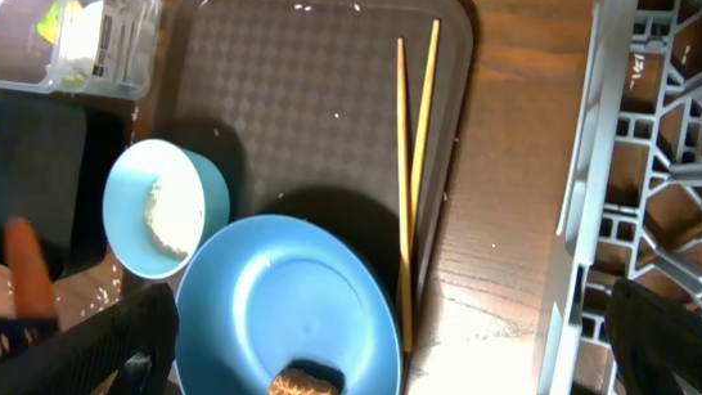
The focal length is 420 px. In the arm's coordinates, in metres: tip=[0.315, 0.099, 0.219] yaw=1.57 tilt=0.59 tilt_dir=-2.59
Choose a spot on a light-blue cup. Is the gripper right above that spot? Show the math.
Light-blue cup: pixel (122, 212)
Going straight down, the gripper lands at: (498, 230)
Offset right in the picture ~ -0.340 m
Offset up in the picture ~ 0.008 m
Picture right, in the arm's axes = (cos(yaw), sin(yaw)) = (cos(1.57), sin(1.57)) = (0.001, 1.000)
Picture up, in the arm's axes = (-sin(yaw), cos(yaw)) = (-1.000, 0.001)
Move = offset right * picture right + offset up * picture up = -0.340 * (0.001, 1.000) + 0.008 * (-1.000, 0.001) = (-0.008, -0.340) m
New position = tip + move = (0.315, 0.099) + (-0.008, -0.340) = (0.307, -0.241) m
Length of the move = sqrt((-0.008)**2 + (-0.340)**2) = 0.340 m
Lined up (within 0.02 m)? 0.340 >= 0.02, so no
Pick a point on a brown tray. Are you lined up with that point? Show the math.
Brown tray: pixel (283, 63)
Going straight down, the gripper lands at: (498, 230)
Offset right in the picture ~ -0.185 m
Offset up in the picture ~ 0.143 m
Picture right, in the arm's axes = (cos(yaw), sin(yaw)) = (cos(1.57), sin(1.57)) = (0.001, 1.000)
Picture up, in the arm's axes = (-sin(yaw), cos(yaw)) = (-1.000, 0.001)
Move = offset right * picture right + offset up * picture up = -0.185 * (0.001, 1.000) + 0.143 * (-1.000, 0.001) = (-0.143, -0.185) m
New position = tip + move = (0.315, 0.099) + (-0.143, -0.185) = (0.172, -0.086) m
Length of the move = sqrt((-0.143)**2 + (-0.185)**2) = 0.234 m
Lined up (within 0.02 m)? 0.234 >= 0.02, so no
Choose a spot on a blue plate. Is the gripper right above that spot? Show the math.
Blue plate: pixel (296, 308)
Going straight down, the gripper lands at: (498, 230)
Offset right in the picture ~ -0.170 m
Offset up in the picture ~ -0.072 m
Picture right, in the arm's axes = (cos(yaw), sin(yaw)) = (cos(1.57), sin(1.57)) = (0.001, 1.000)
Picture up, in the arm's axes = (-sin(yaw), cos(yaw)) = (-1.000, 0.001)
Move = offset right * picture right + offset up * picture up = -0.170 * (0.001, 1.000) + (-0.072) * (-1.000, 0.001) = (0.072, -0.170) m
New position = tip + move = (0.315, 0.099) + (0.072, -0.170) = (0.387, -0.071) m
Length of the move = sqrt(0.072**2 + (-0.170)**2) = 0.185 m
Lined up (within 0.02 m)? 0.185 >= 0.02, so no
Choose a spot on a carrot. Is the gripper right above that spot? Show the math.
Carrot: pixel (28, 272)
Going straight down, the gripper lands at: (498, 230)
Offset right in the picture ~ -0.353 m
Offset up in the picture ~ -0.036 m
Picture right, in the arm's axes = (cos(yaw), sin(yaw)) = (cos(1.57), sin(1.57)) = (0.001, 1.000)
Picture up, in the arm's axes = (-sin(yaw), cos(yaw)) = (-1.000, 0.001)
Move = offset right * picture right + offset up * picture up = -0.353 * (0.001, 1.000) + (-0.036) * (-1.000, 0.001) = (0.036, -0.353) m
New position = tip + move = (0.315, 0.099) + (0.036, -0.353) = (0.351, -0.254) m
Length of the move = sqrt(0.036**2 + (-0.353)**2) = 0.355 m
Lined up (within 0.02 m)? 0.355 >= 0.02, so no
